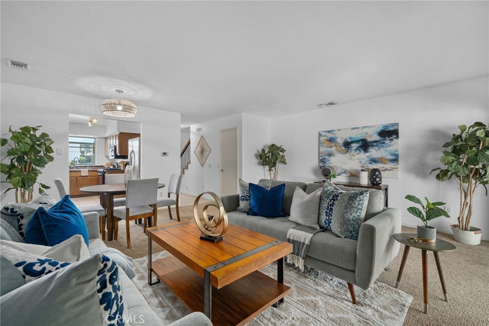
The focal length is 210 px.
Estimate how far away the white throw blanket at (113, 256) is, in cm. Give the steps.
Edge pixels: (91, 249), (135, 275)
Real span ~ 33.2 cm
Span in pixels = sqrt((135 - 91)**2 + (275 - 249)**2) = 51 px
Depth = focal length * real span / span in pixels = 210 * 33.2 / 51 = 136.7 cm
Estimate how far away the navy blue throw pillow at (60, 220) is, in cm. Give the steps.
Edge pixels: (24, 233), (88, 233)
Real span ~ 34.4 cm
Span in pixels = 88 - 24 = 64 px
Depth = focal length * real span / span in pixels = 210 * 34.4 / 64 = 112.9 cm
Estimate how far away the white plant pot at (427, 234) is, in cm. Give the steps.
Edge pixels: (416, 233), (436, 233)
Real span ~ 15.9 cm
Span in pixels = 436 - 416 = 20 px
Depth = focal length * real span / span in pixels = 210 * 15.9 / 20 = 166.9 cm
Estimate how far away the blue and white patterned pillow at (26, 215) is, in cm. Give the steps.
Edge pixels: (48, 193), (16, 229)
Real span ~ 27.7 cm
Span in pixels = sqrt((48 - 16)**2 + (229 - 193)**2) = 48 px
Depth = focal length * real span / span in pixels = 210 * 27.7 / 48 = 121.2 cm
